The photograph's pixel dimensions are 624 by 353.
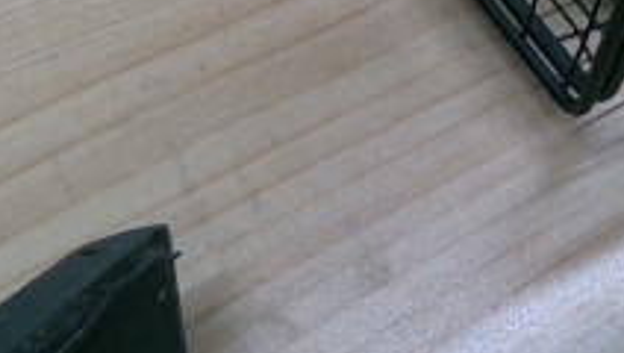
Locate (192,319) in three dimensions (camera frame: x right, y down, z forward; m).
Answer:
(-0.019, 0.023, 0.107)

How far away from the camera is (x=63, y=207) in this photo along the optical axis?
0.12m

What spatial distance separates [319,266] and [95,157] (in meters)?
0.05

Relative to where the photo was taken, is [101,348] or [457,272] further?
[457,272]

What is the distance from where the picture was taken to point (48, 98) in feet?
0.44

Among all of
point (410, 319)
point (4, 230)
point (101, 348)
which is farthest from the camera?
point (4, 230)

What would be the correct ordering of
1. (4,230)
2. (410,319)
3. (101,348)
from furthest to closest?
(4,230), (410,319), (101,348)

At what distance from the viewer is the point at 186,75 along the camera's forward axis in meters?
0.13

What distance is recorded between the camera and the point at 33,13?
0.14 m

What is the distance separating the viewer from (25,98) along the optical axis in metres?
0.13

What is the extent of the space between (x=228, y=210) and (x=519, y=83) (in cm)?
5.9

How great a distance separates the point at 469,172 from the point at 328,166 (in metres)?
0.03

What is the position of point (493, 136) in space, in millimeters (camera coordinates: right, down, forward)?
(33, -7, 114)

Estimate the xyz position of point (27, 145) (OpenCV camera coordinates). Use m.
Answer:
(-0.051, -0.005, 0.129)

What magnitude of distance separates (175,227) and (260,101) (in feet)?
0.10

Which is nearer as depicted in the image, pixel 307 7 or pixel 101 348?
pixel 101 348

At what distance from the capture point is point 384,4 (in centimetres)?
13.3

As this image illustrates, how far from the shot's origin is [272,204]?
114 mm

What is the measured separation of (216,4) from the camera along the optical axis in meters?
0.14

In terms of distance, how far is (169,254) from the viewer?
8.5 cm

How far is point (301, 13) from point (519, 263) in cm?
6.9

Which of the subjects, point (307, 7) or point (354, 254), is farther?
point (307, 7)

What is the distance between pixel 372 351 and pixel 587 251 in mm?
39
